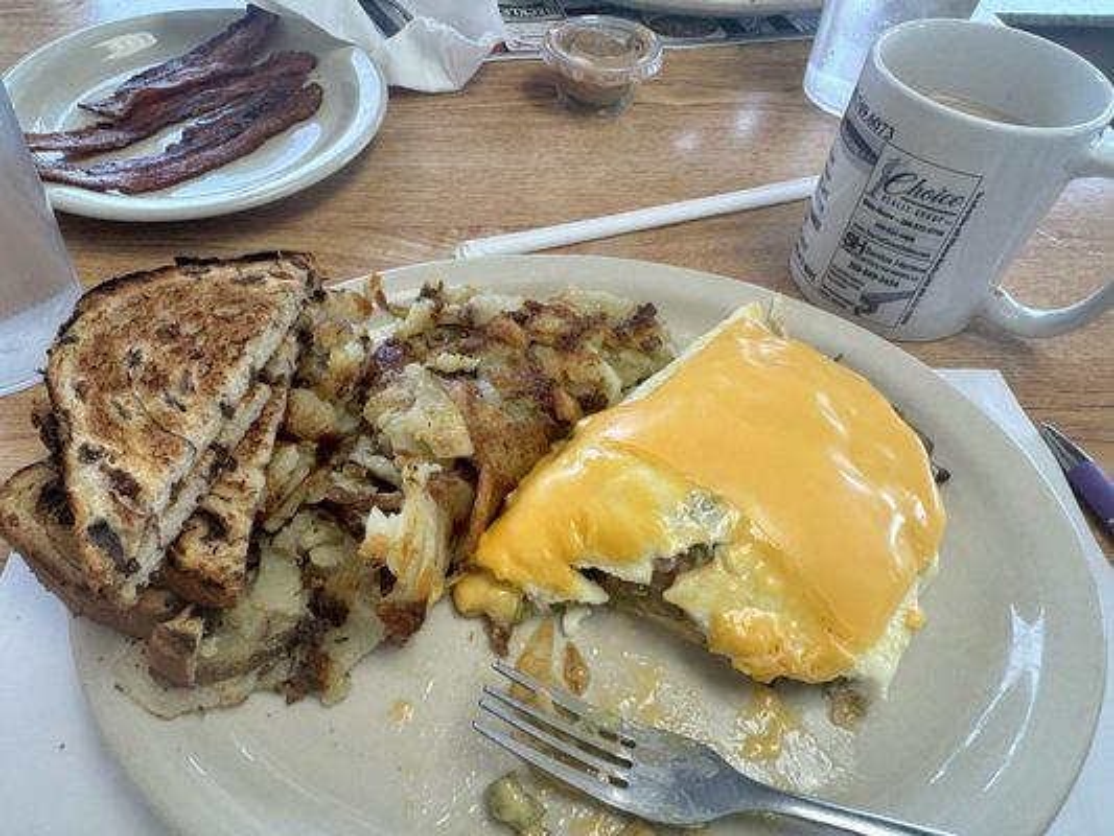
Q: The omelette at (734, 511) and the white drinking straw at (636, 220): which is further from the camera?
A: The white drinking straw is further away.
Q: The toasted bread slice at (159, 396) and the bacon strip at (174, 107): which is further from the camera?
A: The bacon strip is further away.
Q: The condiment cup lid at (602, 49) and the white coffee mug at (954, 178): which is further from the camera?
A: The condiment cup lid is further away.
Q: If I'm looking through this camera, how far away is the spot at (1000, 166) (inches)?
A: I'd say 15.7 in.
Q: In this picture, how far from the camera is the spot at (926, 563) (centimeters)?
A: Estimated at 36.5 cm.
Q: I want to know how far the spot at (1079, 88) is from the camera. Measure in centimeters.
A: About 42.1 cm from the camera.
